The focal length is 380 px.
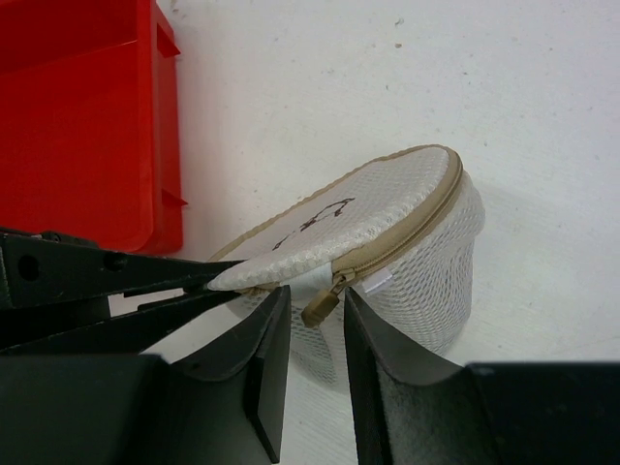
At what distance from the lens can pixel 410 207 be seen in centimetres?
15.8

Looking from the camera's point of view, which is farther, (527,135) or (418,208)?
(527,135)

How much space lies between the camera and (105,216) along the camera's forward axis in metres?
0.390

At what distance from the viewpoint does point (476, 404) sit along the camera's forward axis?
32 mm

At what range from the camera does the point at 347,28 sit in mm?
390

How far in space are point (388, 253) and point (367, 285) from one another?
0.050 feet

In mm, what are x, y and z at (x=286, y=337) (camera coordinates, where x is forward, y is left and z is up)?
(124, 10, -32)

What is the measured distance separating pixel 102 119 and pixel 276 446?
0.433 meters

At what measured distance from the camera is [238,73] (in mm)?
401

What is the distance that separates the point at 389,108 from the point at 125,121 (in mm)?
282

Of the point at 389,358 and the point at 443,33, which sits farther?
the point at 443,33

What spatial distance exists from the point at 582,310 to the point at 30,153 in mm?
570

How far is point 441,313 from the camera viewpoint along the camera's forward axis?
0.205 m

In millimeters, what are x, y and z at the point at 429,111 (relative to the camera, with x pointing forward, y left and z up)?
(355, -105, 119)

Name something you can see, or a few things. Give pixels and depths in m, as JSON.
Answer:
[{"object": "red tray", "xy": [78, 116], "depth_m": 0.424}]

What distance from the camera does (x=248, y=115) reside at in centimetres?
38.8

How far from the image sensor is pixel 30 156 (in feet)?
1.391

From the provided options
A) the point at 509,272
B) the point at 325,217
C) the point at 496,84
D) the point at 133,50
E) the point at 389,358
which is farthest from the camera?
the point at 133,50
